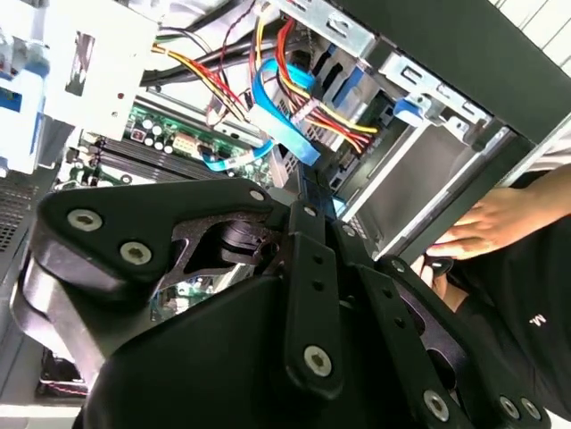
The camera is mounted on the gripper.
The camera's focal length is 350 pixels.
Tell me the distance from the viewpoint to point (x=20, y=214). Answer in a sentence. The depth is 0.279m.
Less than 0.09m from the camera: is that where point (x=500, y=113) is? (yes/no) no
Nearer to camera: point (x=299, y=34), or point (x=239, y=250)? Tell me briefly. Point (x=239, y=250), I think.
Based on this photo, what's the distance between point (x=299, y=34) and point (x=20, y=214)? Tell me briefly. roughly 0.257m
